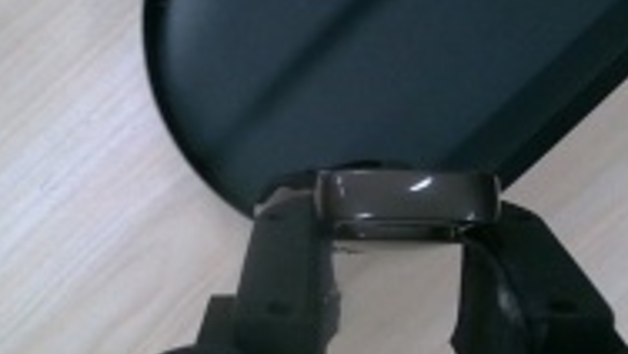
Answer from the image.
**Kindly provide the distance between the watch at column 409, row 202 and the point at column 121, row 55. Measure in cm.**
Close to 20.8 centimetres.

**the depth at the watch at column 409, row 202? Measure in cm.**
9.2 centimetres.

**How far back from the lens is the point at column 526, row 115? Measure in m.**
About 0.286 metres from the camera.

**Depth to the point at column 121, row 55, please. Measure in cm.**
27.6 centimetres or so.

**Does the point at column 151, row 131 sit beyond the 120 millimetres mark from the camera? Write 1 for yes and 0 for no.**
1

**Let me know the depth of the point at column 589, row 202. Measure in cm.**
About 29.0 centimetres from the camera.

